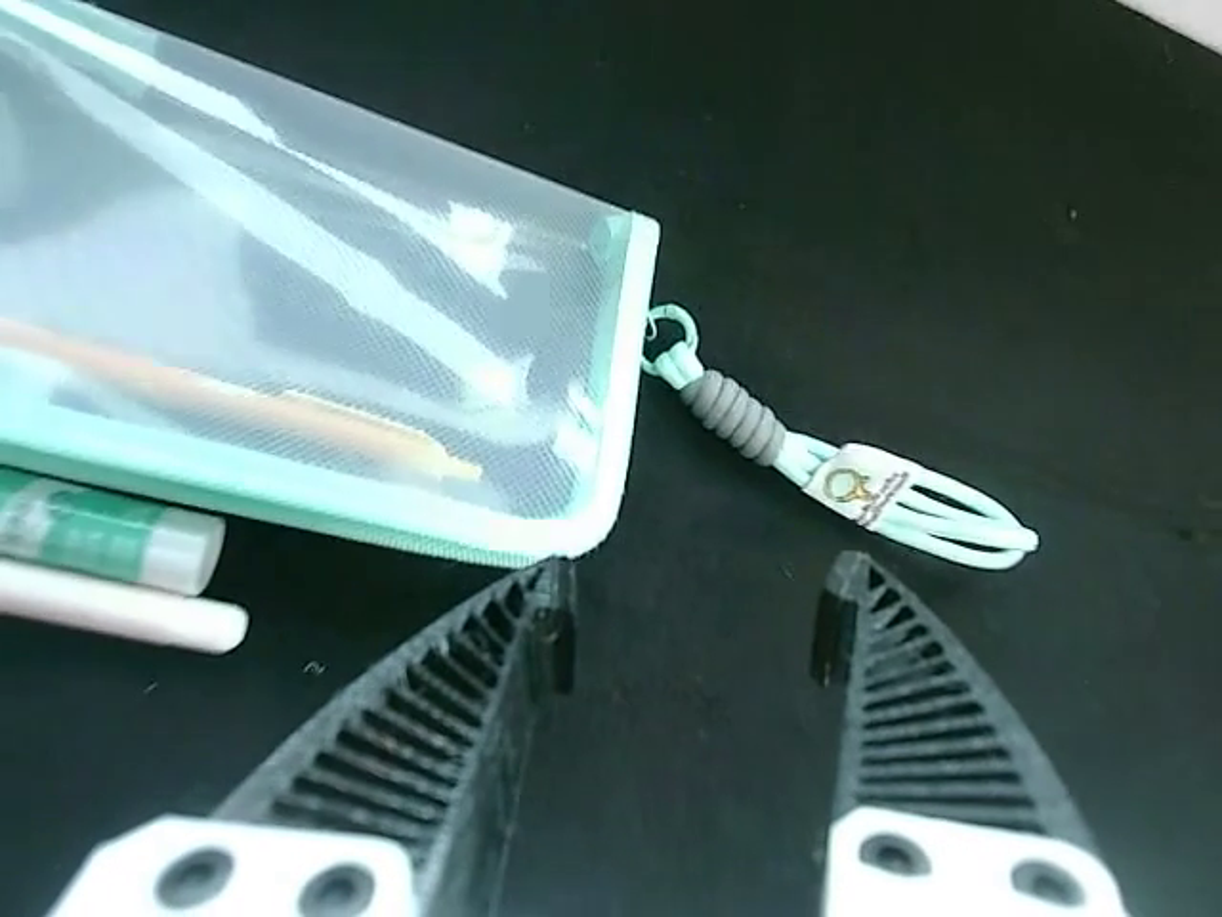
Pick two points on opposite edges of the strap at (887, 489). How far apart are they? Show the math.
True size ~ 14.0 cm
Endpoints: (663, 353), (1014, 566)
Size in the image = sqrt((1014 - 663)**2 + (566 - 353)**2) = 411 px
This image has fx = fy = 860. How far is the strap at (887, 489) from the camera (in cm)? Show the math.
Depth = focal length * true size / size in the image = 860 * 14.0 / 411 = 29.3 cm
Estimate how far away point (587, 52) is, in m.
0.342
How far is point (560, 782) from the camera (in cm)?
23.8
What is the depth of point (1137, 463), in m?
0.342
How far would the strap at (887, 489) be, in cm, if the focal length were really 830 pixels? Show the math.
Depth = focal length * true size / size in the image = 830 * 14.0 / 411 = 28.3 cm
